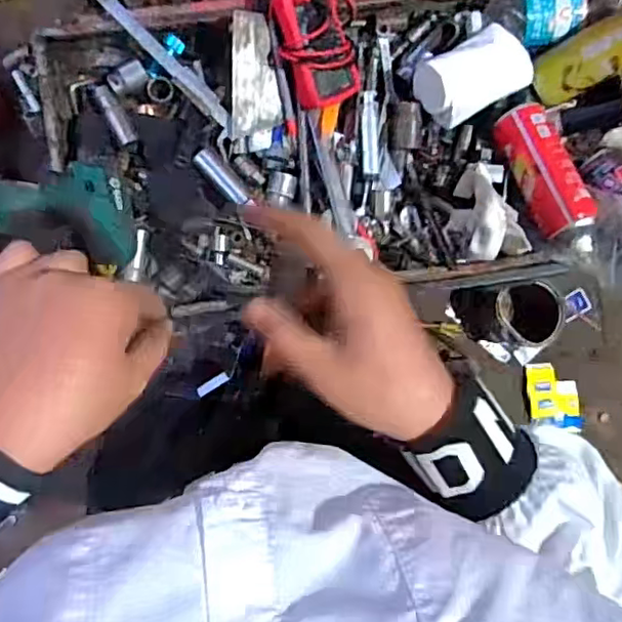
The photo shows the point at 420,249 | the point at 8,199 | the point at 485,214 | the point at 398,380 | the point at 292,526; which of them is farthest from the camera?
the point at 420,249

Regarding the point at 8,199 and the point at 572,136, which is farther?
the point at 572,136

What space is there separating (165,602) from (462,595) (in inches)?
4.64

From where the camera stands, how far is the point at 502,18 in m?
0.747

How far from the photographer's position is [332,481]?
1.045 ft

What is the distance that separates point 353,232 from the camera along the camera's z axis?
76.5 cm

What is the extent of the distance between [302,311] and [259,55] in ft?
1.619

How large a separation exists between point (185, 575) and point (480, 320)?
128.3 cm

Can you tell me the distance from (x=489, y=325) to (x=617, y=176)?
768 millimetres

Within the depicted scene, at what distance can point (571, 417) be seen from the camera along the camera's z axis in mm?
1459

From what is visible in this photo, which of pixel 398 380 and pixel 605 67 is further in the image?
pixel 605 67

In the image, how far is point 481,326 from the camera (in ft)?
4.780

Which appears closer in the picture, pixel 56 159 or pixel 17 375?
pixel 17 375

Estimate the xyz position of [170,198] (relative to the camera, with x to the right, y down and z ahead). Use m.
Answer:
(-0.166, -0.135, 0.751)

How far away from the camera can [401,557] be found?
267mm

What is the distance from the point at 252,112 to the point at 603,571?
604mm

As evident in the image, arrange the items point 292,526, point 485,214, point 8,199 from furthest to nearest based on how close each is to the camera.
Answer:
point 485,214 > point 8,199 > point 292,526

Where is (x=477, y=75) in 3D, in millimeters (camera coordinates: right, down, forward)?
(197, -280, 728)

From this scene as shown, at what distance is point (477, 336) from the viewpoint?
1469 mm

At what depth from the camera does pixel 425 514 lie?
30.1cm

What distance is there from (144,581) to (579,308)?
144.2 cm

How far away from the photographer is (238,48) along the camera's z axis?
70.7cm

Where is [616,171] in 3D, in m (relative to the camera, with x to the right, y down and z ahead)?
(0.355, -0.162, 0.706)
